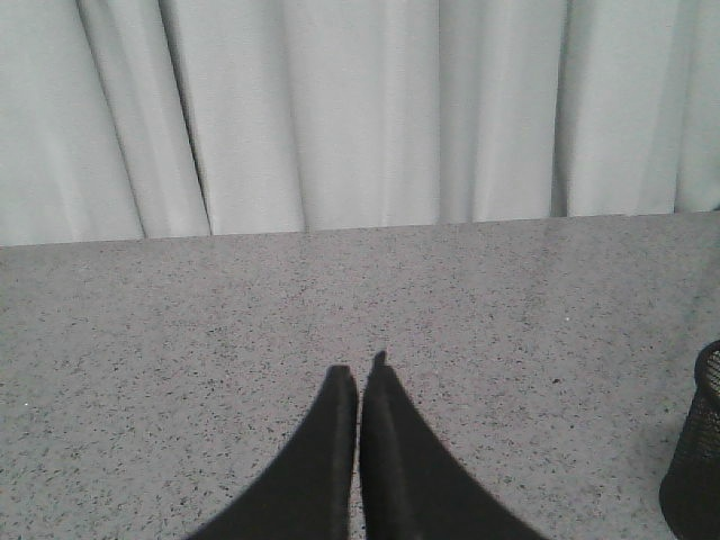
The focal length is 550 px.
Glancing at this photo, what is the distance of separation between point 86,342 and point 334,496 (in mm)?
450

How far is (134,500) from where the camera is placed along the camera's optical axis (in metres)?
0.328

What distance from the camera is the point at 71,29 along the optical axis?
517 mm

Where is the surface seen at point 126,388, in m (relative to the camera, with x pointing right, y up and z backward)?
(-0.172, -0.103, -0.410)

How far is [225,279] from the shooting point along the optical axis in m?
0.538

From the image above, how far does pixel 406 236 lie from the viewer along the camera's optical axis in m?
0.615

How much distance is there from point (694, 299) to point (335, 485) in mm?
528

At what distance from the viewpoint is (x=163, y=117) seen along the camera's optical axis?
55.2 cm

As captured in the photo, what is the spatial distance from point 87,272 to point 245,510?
0.552 metres

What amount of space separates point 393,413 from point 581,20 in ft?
1.950

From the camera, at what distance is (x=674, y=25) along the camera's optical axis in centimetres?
54.9

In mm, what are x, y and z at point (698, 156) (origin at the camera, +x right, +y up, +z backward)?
(402, 108, -668)

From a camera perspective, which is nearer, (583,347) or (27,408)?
(27,408)

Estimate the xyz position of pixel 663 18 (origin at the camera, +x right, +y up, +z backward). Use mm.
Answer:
(296, 224, -548)

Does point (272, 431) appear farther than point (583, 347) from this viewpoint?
No

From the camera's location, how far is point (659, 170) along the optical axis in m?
0.636

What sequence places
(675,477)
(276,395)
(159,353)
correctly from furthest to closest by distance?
(159,353) > (276,395) > (675,477)

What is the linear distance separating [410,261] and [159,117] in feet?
0.947

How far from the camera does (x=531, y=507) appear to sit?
1.053ft

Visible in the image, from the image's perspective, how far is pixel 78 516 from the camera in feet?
1.046

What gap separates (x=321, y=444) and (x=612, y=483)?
0.318 m

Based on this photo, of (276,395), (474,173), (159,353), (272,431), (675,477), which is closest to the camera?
(675,477)

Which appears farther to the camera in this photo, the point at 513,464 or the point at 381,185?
the point at 381,185
